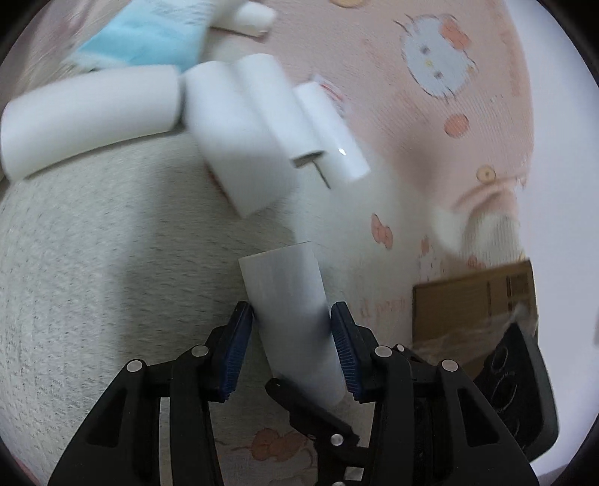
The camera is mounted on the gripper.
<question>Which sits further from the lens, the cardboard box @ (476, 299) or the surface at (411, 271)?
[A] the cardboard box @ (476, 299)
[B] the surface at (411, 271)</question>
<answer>[B] the surface at (411, 271)</answer>
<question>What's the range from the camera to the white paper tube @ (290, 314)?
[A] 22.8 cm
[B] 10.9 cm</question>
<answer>[B] 10.9 cm</answer>
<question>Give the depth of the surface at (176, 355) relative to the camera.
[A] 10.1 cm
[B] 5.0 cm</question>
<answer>[A] 10.1 cm</answer>
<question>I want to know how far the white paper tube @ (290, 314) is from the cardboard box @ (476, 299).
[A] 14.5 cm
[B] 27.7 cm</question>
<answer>[B] 27.7 cm</answer>
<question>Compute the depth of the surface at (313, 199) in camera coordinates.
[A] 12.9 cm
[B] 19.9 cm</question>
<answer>[B] 19.9 cm</answer>
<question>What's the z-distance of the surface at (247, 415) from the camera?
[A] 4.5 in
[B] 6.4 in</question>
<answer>[A] 4.5 in</answer>
